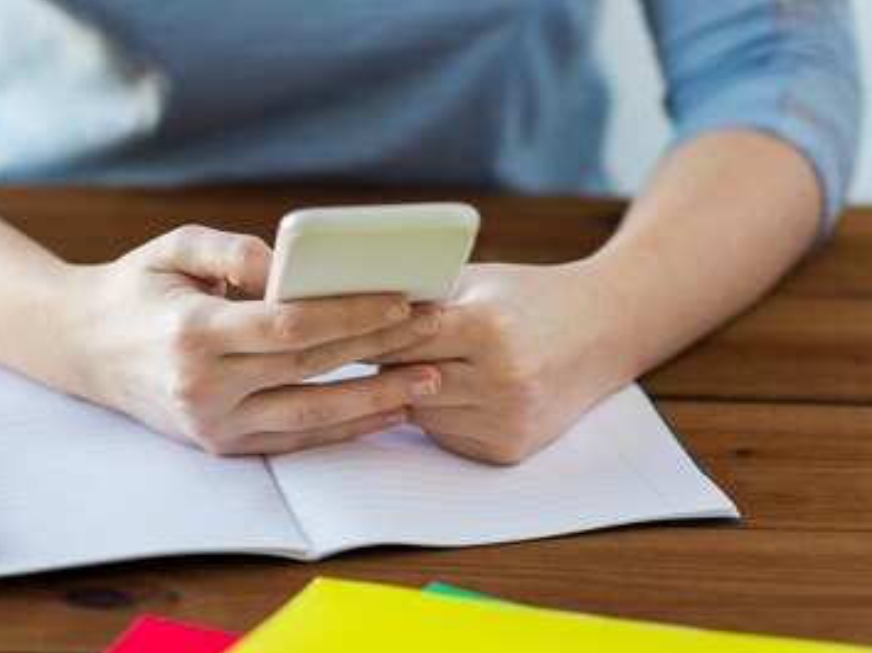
What's the spatial distance between the white smartphone at 373,252 and the open notebook at 185,491 (mm)? Roughly is fine.
109 mm
How far is the open notebook at 185,491 from where the picture was taken (mm)? Roughly is fine.
1060 mm
